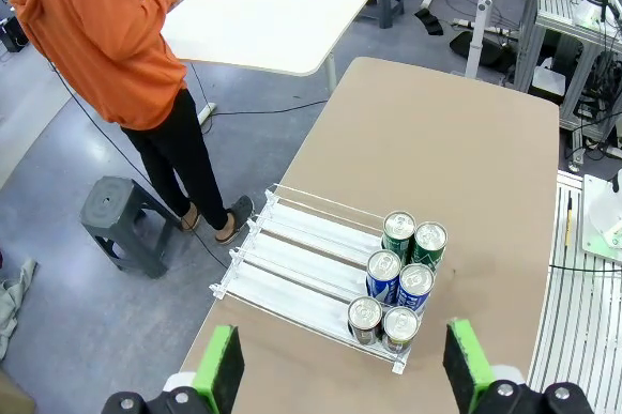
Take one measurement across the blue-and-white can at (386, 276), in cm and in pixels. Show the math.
True size ≈ 4.8 cm
Edge pixels: (367, 274), (399, 278)
Size in the image = √((399 − 367)² + (278 − 274)²) = 32 px
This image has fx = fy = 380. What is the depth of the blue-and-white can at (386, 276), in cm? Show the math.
Depth = focal length × true size ÷ size in the image = 380 × 4.8 ÷ 32 = 57.0 cm
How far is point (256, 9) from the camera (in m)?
1.294
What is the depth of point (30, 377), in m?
1.410
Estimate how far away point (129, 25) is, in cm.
75.1
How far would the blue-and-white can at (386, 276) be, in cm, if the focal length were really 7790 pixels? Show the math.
Depth = focal length × true size ÷ size in the image = 7790 × 4.8 ÷ 32 = 1168.5 cm
